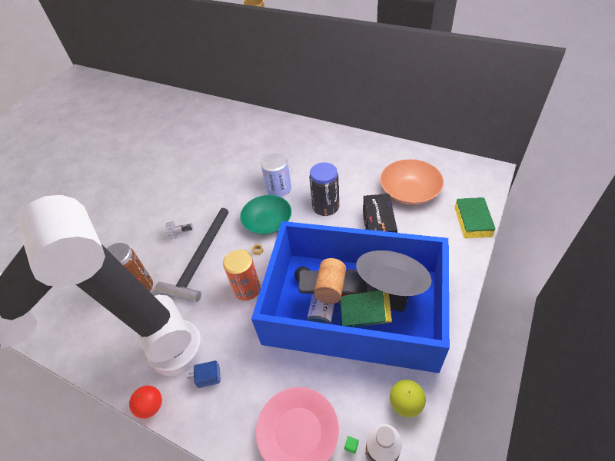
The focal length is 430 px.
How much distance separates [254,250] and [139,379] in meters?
0.391

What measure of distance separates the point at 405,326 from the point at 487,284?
0.906 m

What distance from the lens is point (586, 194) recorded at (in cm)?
195.2

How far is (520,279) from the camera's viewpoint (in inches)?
66.88

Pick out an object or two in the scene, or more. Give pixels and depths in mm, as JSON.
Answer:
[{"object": "sponge", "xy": [474, 217], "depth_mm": 1080}, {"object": "bottle", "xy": [383, 443], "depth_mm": 682}, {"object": "hammer", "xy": [194, 264], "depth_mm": 1069}]

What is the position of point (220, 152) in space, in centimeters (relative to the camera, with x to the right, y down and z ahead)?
(-28.3, -25.3, 138.2)

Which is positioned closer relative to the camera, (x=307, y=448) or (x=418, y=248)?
(x=307, y=448)

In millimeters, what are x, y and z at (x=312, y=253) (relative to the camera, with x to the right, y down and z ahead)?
(12, 56, 1062)

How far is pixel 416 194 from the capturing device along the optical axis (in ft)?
3.895

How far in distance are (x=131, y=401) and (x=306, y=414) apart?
1.119 ft

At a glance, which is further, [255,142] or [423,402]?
[255,142]

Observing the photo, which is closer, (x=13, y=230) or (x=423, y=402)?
(x=423, y=402)

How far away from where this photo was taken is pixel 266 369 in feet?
2.967

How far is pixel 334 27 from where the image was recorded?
3.876ft

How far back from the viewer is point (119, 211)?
4.084 ft

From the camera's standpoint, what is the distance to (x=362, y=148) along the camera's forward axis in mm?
1337

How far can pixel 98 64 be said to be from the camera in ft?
5.839

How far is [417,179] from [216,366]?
741 millimetres
